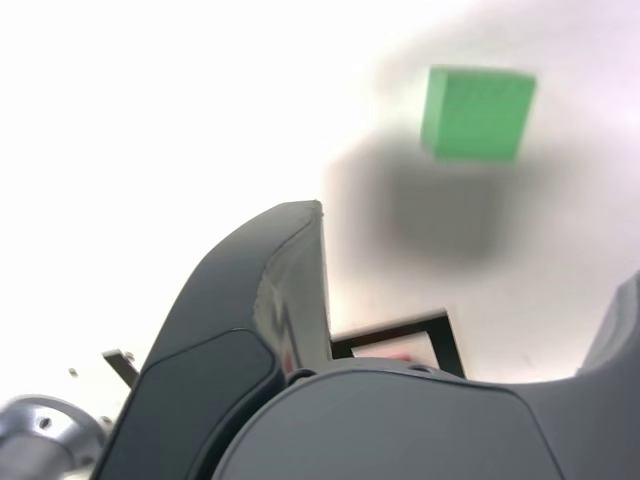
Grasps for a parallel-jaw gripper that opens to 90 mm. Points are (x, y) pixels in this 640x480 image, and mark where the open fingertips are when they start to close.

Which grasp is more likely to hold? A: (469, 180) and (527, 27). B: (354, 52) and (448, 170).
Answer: A

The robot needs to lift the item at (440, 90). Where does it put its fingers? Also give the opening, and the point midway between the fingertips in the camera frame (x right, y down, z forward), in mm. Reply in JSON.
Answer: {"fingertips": [[444, 177], [487, 24]], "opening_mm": 80, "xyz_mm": [79, -71, 209]}

